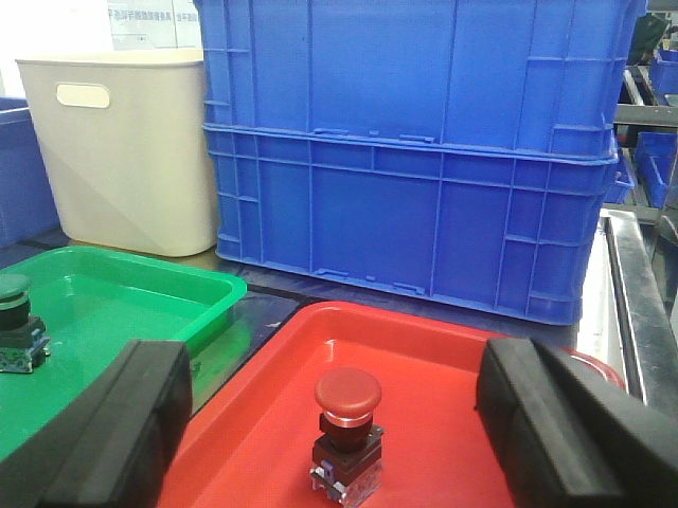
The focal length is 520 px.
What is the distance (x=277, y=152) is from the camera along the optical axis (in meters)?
0.561

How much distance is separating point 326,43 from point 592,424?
470 mm

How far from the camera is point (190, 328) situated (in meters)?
0.445

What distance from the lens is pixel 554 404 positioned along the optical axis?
9.6 centimetres

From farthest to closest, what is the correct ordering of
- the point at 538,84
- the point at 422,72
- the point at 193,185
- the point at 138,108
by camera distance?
the point at 193,185 > the point at 138,108 > the point at 422,72 > the point at 538,84

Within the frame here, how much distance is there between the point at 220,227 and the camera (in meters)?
0.632

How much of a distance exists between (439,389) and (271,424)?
13.4 centimetres

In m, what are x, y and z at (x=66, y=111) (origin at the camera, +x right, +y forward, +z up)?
(-0.318, 0.611, 0.147)

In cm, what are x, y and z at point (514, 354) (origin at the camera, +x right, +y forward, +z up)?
(3.6, 11.0, -2.4)

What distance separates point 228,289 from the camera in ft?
1.721

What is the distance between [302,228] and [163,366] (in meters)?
0.483

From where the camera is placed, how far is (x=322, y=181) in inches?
21.75

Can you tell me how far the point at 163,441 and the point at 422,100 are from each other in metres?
0.437

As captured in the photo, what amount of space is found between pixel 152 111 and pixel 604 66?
442 millimetres

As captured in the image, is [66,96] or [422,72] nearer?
[422,72]

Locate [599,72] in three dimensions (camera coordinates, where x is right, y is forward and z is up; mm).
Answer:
(207, 423, 133)

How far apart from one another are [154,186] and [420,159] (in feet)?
1.030

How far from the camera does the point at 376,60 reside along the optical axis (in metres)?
0.489

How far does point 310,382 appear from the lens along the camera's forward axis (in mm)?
424

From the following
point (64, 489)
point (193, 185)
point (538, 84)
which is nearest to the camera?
point (64, 489)

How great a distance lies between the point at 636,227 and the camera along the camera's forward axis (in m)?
0.700

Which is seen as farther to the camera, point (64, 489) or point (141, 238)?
point (141, 238)

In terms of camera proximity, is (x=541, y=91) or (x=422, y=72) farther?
(x=422, y=72)
